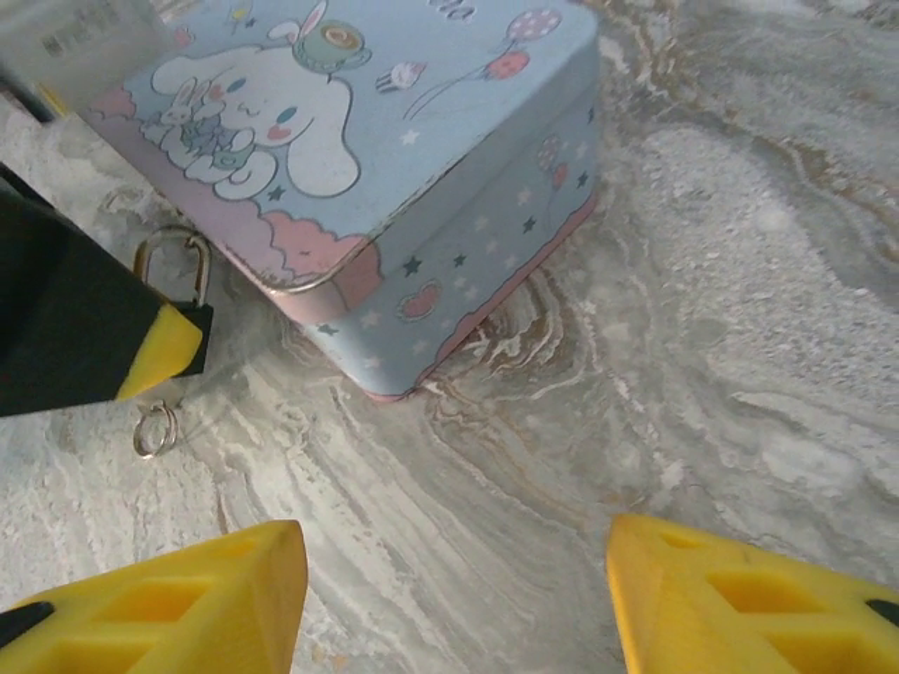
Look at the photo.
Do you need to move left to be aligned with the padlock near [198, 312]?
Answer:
yes
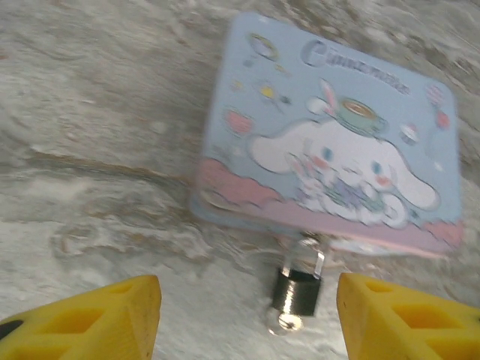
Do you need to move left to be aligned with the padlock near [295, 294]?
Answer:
no
